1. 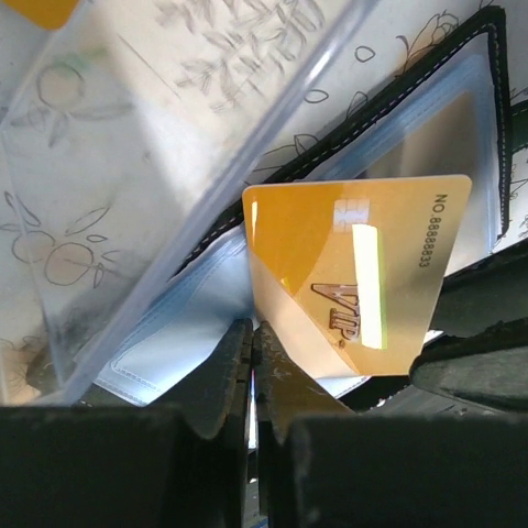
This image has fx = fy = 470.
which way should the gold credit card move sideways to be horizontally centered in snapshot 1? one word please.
Left
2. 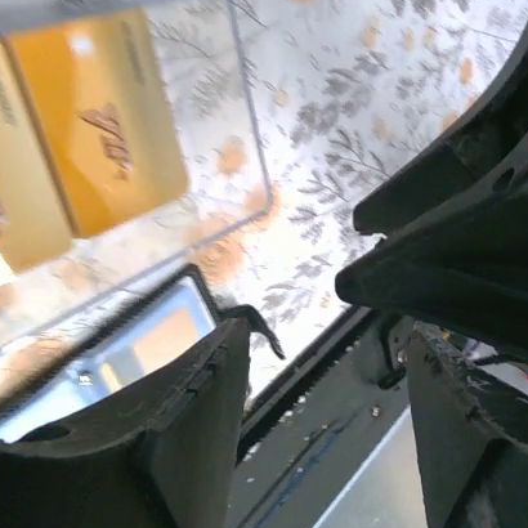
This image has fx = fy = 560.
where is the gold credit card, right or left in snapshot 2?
Left
